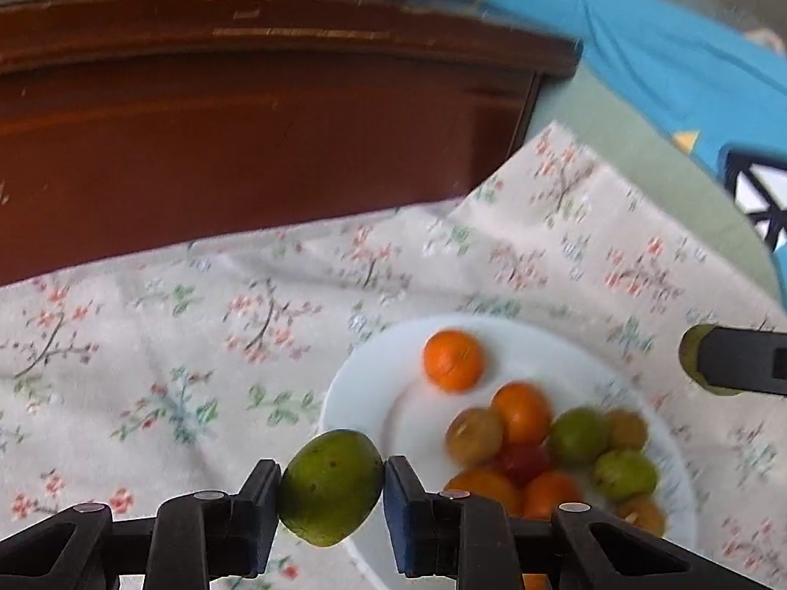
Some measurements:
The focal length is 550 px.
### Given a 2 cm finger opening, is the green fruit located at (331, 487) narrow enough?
no

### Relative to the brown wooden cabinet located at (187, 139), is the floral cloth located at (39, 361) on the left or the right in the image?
left

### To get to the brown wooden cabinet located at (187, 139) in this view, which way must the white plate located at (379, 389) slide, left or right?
left

